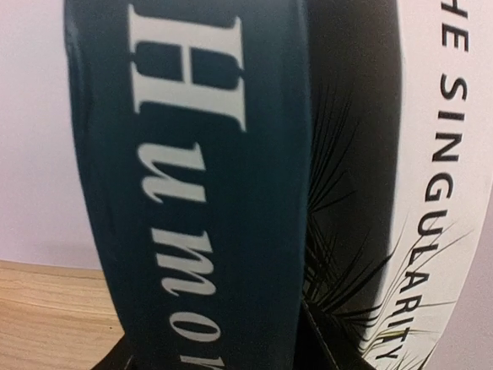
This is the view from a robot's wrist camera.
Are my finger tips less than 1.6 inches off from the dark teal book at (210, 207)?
no
